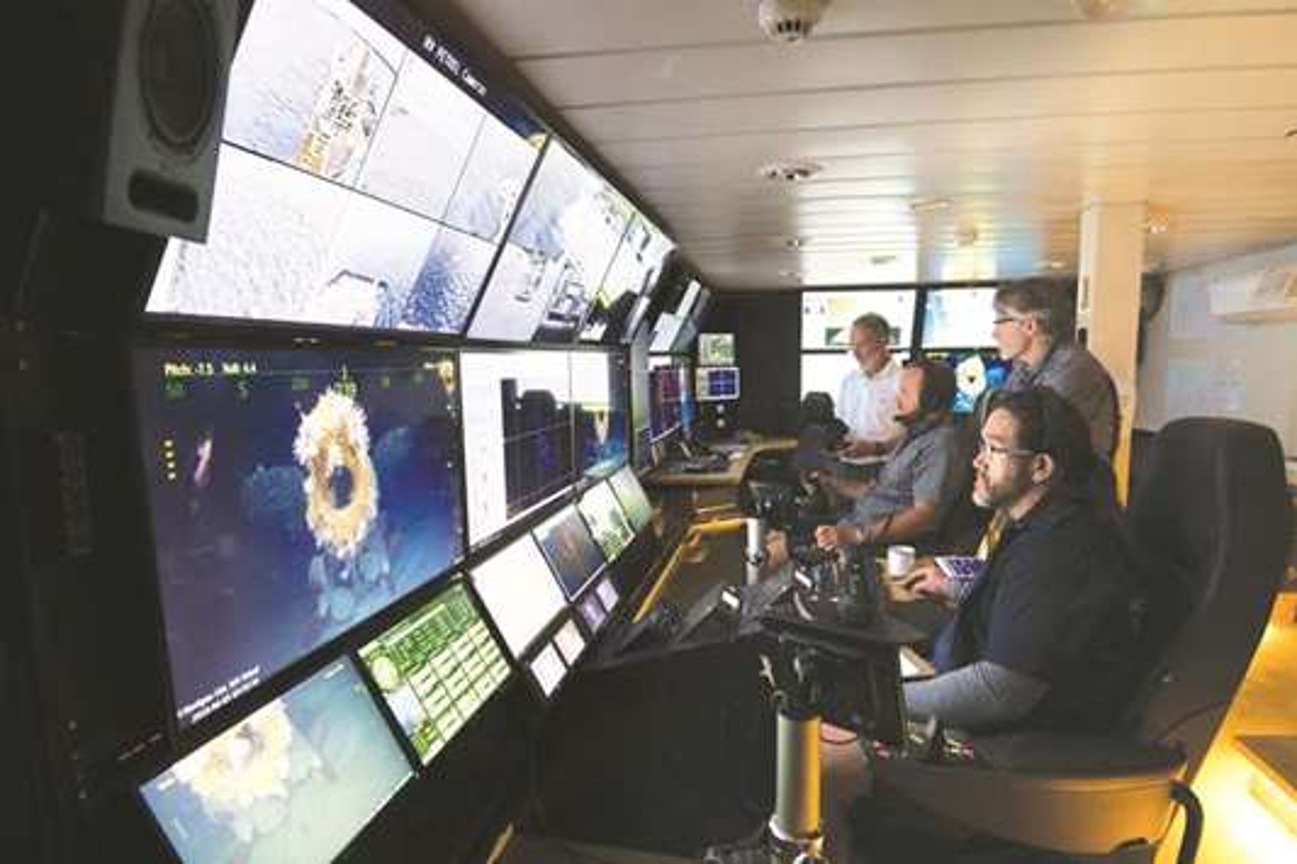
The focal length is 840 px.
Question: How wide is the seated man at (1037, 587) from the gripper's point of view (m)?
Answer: Roughly 0.49 m

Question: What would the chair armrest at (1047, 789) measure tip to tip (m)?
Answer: Roughly 0.58 m

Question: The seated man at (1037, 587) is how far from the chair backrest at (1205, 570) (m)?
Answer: Roughly 0.34 m

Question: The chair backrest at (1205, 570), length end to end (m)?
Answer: Roughly 0.76 m

